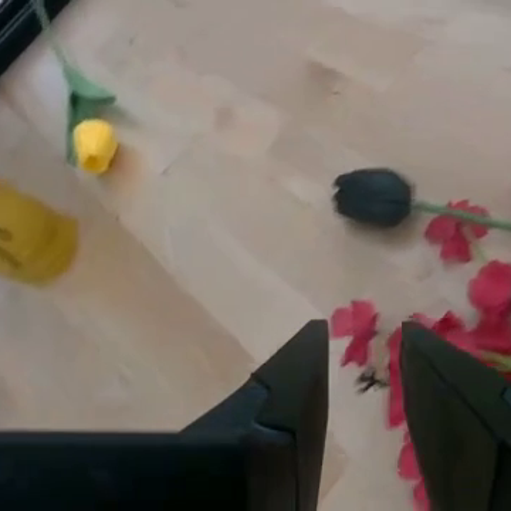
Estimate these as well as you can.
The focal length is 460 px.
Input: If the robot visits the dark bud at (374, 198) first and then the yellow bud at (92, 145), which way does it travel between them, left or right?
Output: Left.
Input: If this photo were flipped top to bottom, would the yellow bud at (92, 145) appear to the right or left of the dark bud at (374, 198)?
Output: Left.
